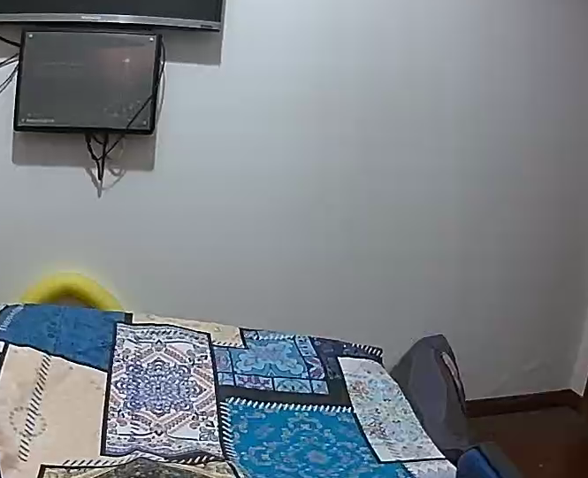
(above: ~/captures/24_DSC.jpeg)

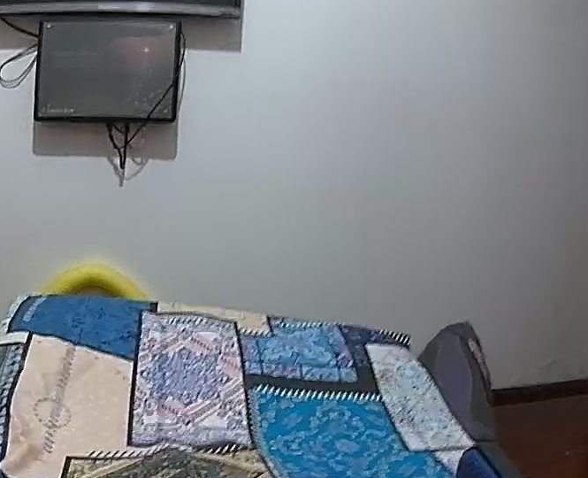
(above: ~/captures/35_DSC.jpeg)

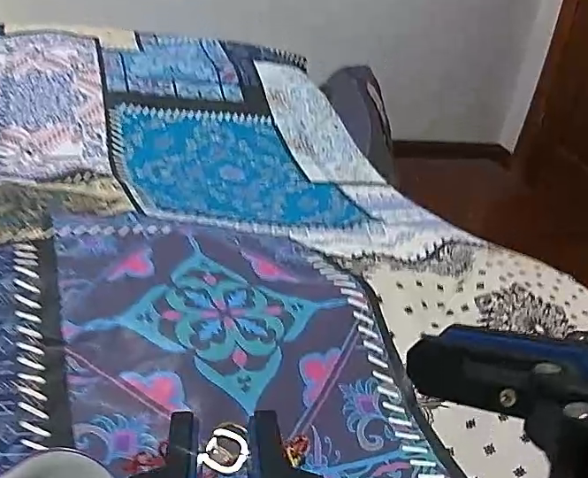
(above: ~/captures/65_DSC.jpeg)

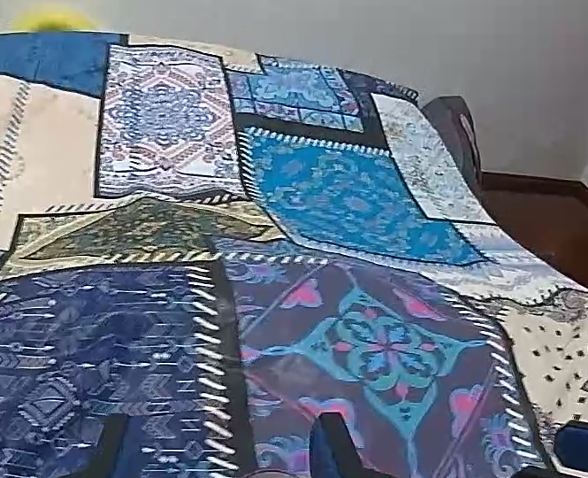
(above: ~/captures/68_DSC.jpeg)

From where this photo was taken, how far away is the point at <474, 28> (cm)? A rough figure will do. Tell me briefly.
Around 162 centimeters.

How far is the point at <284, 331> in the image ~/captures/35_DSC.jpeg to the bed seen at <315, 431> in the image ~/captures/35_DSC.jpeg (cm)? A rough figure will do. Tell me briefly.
26 centimeters or so.

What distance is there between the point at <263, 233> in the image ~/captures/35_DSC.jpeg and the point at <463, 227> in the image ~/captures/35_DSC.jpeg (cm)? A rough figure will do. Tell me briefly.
70 centimeters

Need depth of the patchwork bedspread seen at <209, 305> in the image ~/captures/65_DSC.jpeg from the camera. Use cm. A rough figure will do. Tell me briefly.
31 centimeters from the camera.

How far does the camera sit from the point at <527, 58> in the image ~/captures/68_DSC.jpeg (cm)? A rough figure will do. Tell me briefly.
Roughly 175 centimeters from the viewpoint.

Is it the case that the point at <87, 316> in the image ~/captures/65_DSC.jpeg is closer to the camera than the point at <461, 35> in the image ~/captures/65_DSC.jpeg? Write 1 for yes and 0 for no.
1

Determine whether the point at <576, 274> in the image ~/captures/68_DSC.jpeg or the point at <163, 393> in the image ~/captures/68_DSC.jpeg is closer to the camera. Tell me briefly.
I'd say the point at <163, 393> in the image ~/captures/68_DSC.jpeg.

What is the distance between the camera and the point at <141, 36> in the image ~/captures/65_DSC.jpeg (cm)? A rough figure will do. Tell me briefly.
Depth: 78 centimeters.

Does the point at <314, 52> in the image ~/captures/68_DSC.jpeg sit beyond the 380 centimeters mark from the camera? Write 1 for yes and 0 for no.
0

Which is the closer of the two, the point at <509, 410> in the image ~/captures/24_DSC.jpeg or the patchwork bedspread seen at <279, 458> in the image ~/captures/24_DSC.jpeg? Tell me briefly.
The patchwork bedspread seen at <279, 458> in the image ~/captures/24_DSC.jpeg, it seems.

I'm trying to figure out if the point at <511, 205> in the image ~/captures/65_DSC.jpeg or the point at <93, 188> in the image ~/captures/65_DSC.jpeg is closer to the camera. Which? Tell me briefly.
Should be the point at <93, 188> in the image ~/captures/65_DSC.jpeg.

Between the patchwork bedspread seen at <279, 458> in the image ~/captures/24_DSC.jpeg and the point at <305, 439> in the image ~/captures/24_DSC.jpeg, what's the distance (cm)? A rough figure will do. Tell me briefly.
7 centimeters or so.

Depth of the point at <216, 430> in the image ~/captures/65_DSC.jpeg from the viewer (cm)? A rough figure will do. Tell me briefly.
Its depth is about 26 centimeters.

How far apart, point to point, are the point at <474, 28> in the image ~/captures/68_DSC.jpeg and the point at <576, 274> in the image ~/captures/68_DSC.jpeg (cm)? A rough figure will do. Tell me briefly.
It's about 91 centimeters.

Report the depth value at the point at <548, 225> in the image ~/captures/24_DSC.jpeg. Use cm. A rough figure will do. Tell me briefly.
Roughly 200 centimeters from the viewpoint.

